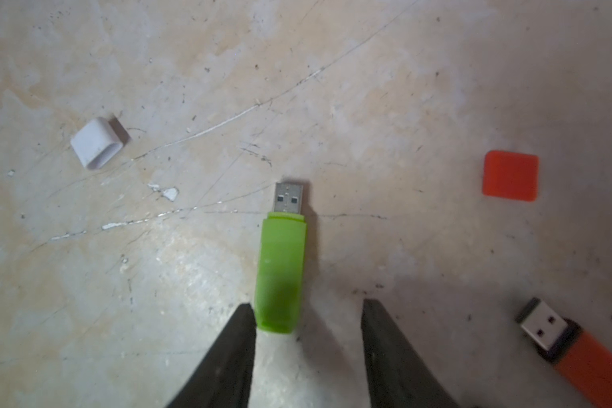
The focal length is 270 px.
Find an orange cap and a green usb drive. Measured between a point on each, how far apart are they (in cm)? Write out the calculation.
Orange cap: at (511, 176), depth: about 10.6 cm
Green usb drive: at (281, 268), depth: about 11.1 cm
Difference across the image: about 9.8 cm
Depth difference = 11.1 - 10.6 = 0.5 cm
Total distance = sqrt(difference across the image^2 + depth difference^2) = sqrt(9.8^2 + 0.5^2) = 9.8 cm
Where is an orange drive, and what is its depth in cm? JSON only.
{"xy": [584, 355], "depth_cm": 9.5}
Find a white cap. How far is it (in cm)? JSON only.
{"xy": [97, 143], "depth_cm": 12.6}
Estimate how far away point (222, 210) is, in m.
0.124
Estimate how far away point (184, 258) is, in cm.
12.4
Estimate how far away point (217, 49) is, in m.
0.133
